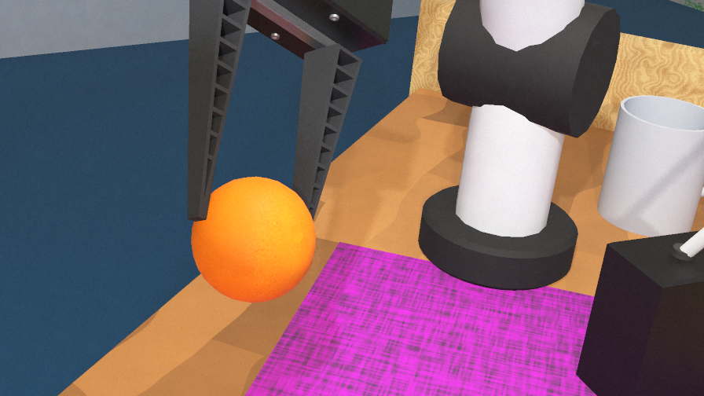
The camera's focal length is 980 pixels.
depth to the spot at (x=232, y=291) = 45.7 cm
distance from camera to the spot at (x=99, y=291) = 188.0 cm
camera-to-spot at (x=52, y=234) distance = 205.8 cm
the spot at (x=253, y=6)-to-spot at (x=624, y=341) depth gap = 11.1 cm
